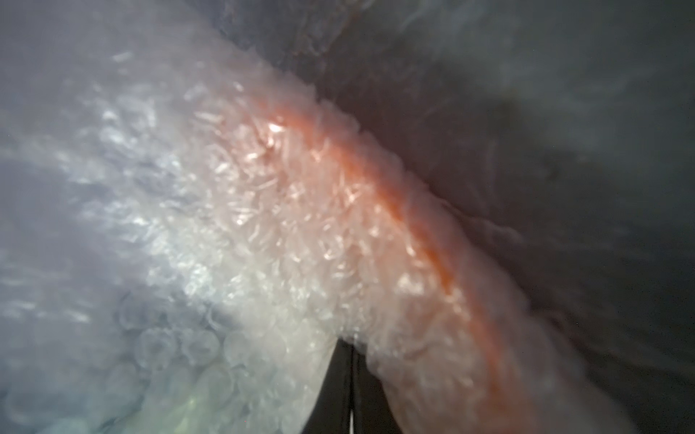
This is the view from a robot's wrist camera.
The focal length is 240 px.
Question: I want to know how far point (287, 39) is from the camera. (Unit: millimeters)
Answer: roughly 68 mm

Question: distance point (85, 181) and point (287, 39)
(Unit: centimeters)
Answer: roughly 7.2 cm

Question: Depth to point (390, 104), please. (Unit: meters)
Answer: roughly 0.055 m

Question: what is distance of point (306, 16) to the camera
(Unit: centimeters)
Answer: roughly 6.2 cm

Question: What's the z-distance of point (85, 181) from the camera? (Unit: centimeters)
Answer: roughly 7.3 cm

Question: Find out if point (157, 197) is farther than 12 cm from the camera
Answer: no

